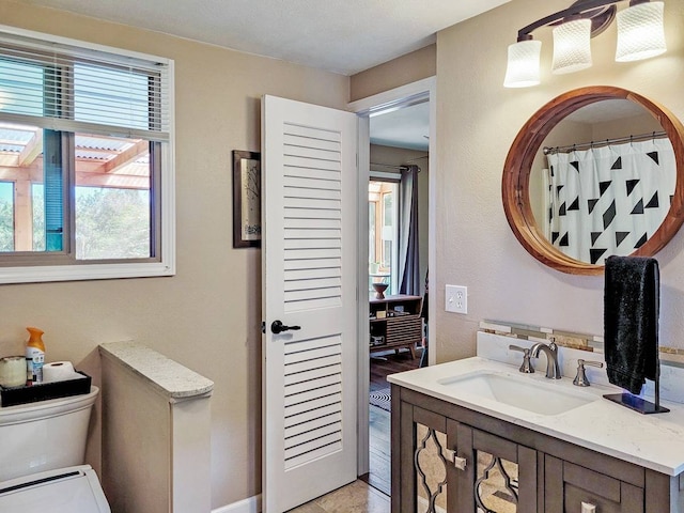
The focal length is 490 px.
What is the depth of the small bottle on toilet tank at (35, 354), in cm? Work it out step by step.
Edges: (35, 327), (35, 382)
Actual size: about 21.0 cm
Size in pixels = 382 - 327 = 55 px
Distance = focal length * actual size / size in pixels = 490 * 21.0 / 55 = 187.1 cm
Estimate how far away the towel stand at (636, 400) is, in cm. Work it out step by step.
Edges: (602, 395), (659, 395)
Actual size: about 16.7 cm
Size in pixels = 659 - 602 = 57 px
Distance = focal length * actual size / size in pixels = 490 * 16.7 / 57 = 143.6 cm
